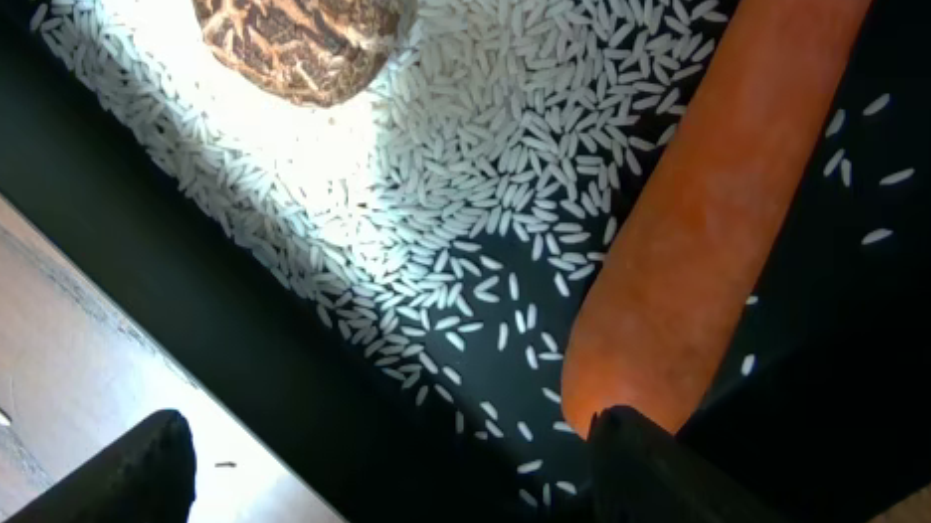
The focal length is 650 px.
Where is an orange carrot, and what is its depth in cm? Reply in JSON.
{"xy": [746, 154], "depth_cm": 12.6}
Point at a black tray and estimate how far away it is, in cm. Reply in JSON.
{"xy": [926, 354], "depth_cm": 13.9}
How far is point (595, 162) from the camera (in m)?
0.151
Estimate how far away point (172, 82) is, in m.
0.152
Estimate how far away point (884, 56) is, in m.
0.141
